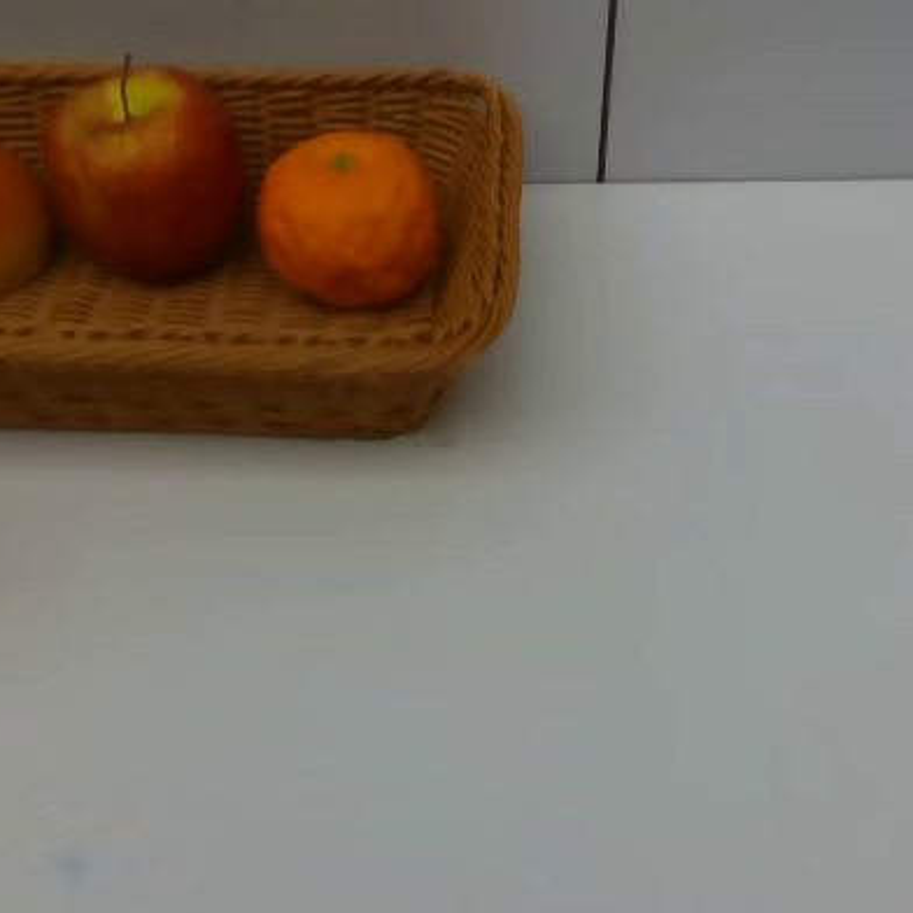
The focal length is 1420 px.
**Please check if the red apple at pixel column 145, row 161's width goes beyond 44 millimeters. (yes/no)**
Yes

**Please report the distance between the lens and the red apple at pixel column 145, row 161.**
569 millimeters

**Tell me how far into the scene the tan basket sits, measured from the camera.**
503 millimeters

